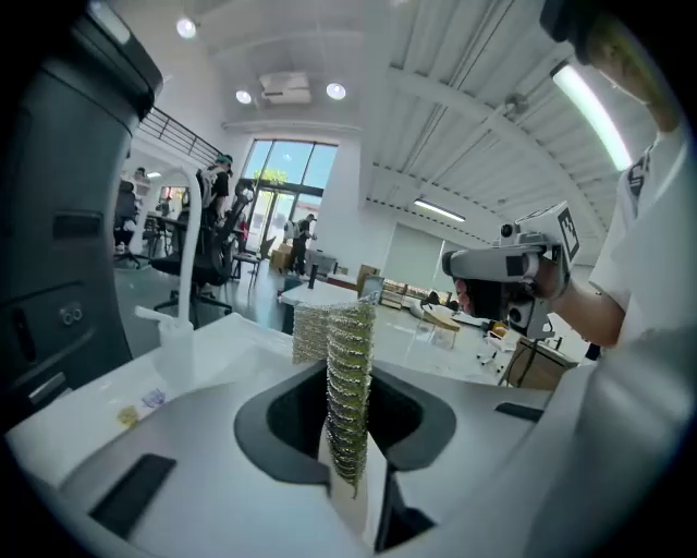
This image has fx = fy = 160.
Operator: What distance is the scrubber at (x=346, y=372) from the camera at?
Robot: The camera is 74 millimeters from the scrubber at (x=346, y=372).
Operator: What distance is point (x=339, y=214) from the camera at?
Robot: The camera is 4483 millimeters from point (x=339, y=214).
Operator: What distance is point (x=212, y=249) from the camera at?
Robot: The camera is 956 millimeters from point (x=212, y=249).
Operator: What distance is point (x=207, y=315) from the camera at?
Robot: The camera is 1132 millimeters from point (x=207, y=315).
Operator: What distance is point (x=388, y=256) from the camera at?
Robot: The camera is 4668 millimeters from point (x=388, y=256).
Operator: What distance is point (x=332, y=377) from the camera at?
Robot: The camera is 78 millimeters from point (x=332, y=377).
